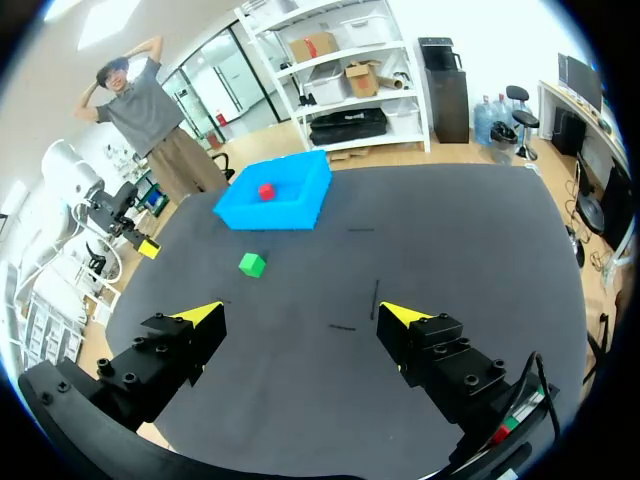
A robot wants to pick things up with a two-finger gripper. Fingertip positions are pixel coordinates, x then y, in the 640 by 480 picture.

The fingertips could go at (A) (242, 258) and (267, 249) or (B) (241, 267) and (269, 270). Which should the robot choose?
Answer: B

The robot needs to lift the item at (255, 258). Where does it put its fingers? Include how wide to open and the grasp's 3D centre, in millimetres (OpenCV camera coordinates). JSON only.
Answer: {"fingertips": [[238, 281], [271, 253]], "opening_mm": 81, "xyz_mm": [-97, 62, 371]}

